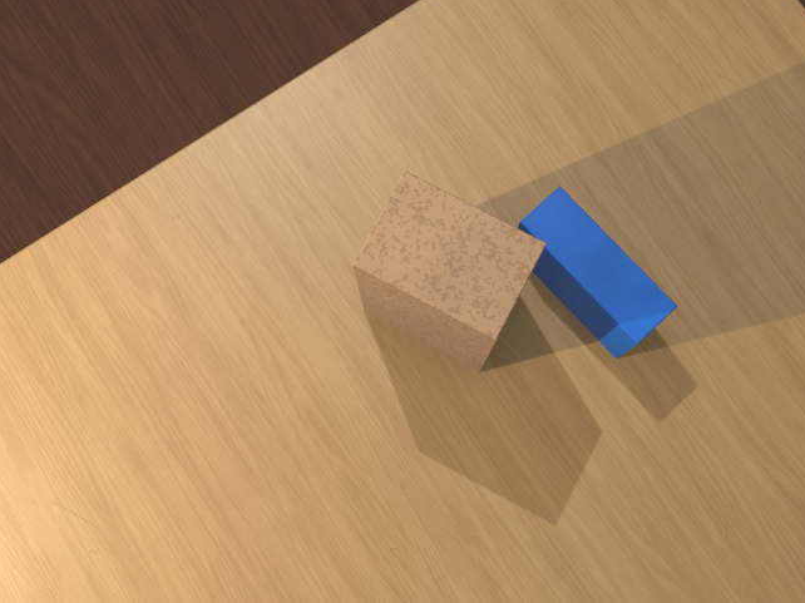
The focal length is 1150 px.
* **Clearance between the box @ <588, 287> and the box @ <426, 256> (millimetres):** 21
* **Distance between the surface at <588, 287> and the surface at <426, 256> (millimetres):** 156
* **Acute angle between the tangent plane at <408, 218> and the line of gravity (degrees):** 90
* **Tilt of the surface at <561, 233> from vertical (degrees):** 90
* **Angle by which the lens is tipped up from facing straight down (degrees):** 10
